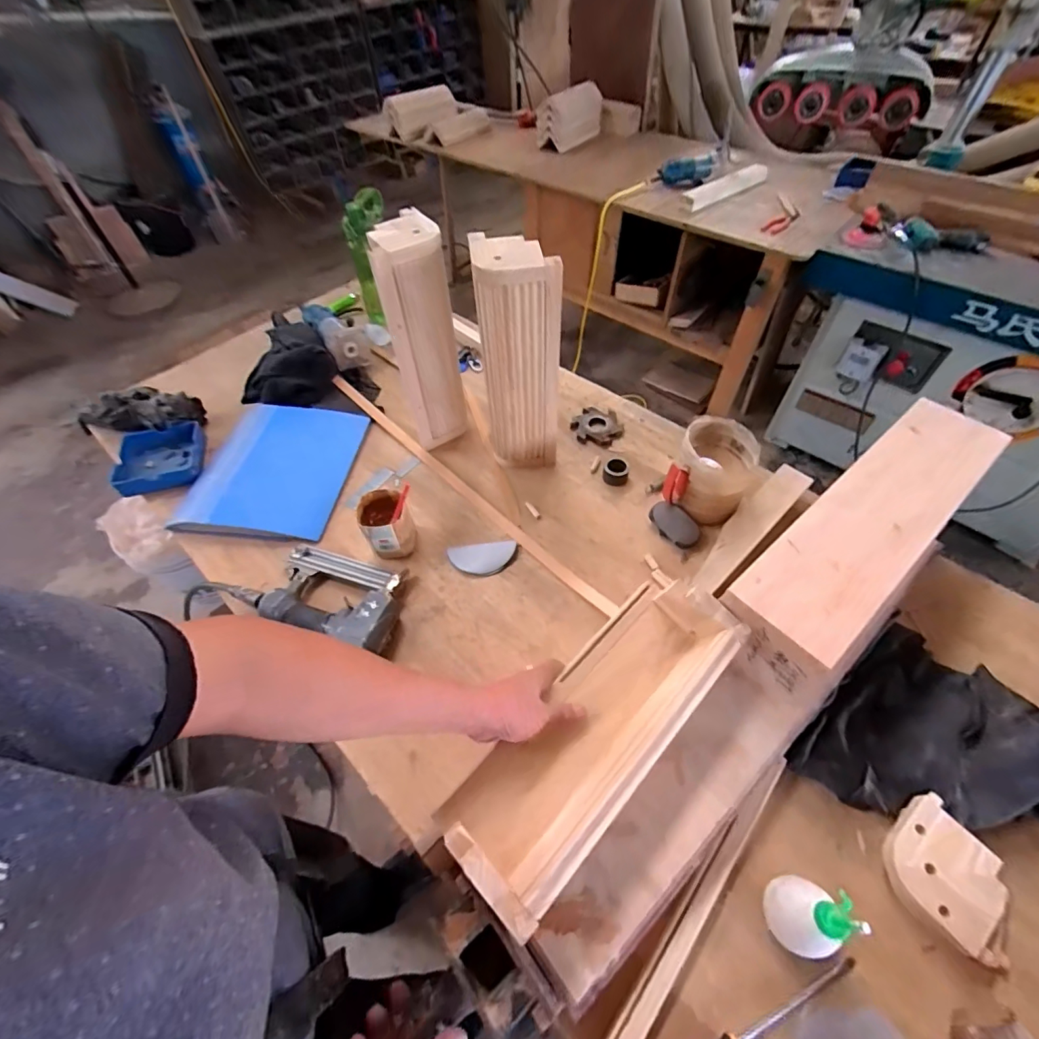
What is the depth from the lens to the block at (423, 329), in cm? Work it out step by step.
Opposite edges: (401, 210), (454, 440)
True size across the line of sight: about 42.5 cm
Apparent size = sqrt((454 - 401)^2 + (440 - 210)^2) = 236 px
Focal length: about 470 px
Depth = focal length * true size / apparent size = 470 * 42.5 / 236 = 84.6 cm
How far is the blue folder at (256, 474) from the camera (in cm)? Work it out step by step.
Opposite edges: (168, 527), (368, 420)
True size across the line of sight: about 44.0 cm
Apparent size = sqrt((368 - 168)^2 + (527 - 420)^2) = 227 px
Depth = focal length * true size / apparent size = 470 * 44.0 / 227 = 91.1 cm
